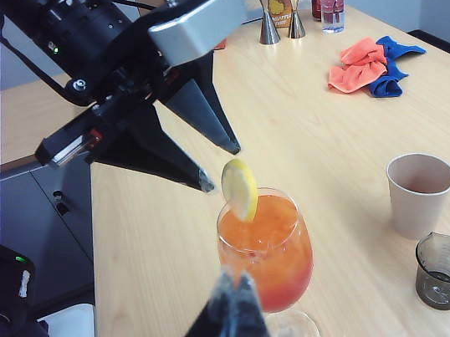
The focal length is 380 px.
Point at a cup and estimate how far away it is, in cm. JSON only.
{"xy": [421, 178], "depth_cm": 49.2}
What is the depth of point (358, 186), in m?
0.58
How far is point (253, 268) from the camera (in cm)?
28.0
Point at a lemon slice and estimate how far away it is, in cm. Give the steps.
Position in the image: (238, 184)
Edge pixels: (235, 159), (244, 221)
Span in pixels = √((244 − 235)² + (221 − 159)²) = 63 px
Physical span ≈ 5.0 cm
Distance from the camera = focal length × physical span / span in pixels = 380 × 5.0 / 63 = 30.2 cm
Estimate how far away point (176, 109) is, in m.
0.31
